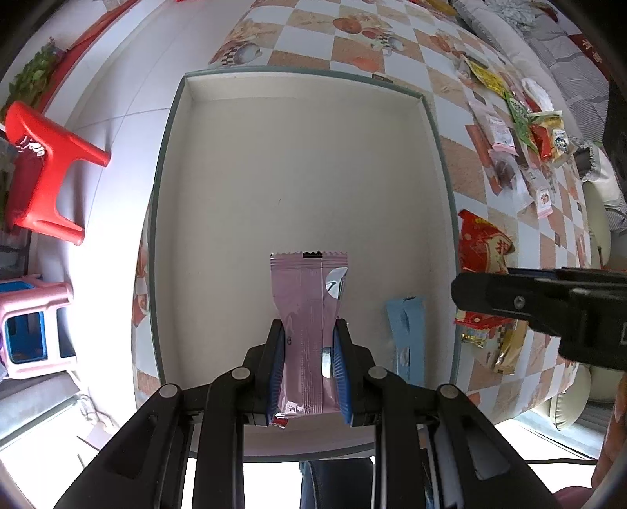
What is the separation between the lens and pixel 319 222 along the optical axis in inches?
6.58

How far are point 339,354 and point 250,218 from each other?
10.9 centimetres

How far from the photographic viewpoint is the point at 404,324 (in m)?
0.16

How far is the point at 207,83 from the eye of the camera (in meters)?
0.14

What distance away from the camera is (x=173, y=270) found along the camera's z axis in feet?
0.49

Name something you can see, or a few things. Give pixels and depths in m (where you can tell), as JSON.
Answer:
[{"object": "red stool", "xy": [43, 172]}, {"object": "pink snack packet", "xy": [308, 309], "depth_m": 0.114}, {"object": "white tray", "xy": [298, 157], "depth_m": 0.168}, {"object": "blue packet", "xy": [406, 333], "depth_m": 0.160}, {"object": "pink stool", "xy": [31, 325]}]

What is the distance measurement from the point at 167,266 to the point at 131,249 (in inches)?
2.42

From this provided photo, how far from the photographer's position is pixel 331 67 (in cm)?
18.6

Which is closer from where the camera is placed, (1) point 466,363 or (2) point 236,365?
(2) point 236,365

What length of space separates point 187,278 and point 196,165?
0.279 feet

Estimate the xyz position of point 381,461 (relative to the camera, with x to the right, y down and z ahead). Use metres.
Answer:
(0.019, 0.050, 0.045)

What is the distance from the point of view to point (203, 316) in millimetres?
152

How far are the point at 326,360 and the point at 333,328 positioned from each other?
0.62 inches

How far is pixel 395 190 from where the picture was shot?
178mm

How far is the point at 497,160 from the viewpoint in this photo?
0.20 m

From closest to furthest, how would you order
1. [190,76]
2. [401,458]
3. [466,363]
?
[401,458] < [190,76] < [466,363]

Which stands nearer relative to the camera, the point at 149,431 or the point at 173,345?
the point at 149,431

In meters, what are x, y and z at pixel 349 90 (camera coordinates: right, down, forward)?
(0.035, -0.151, 0.164)
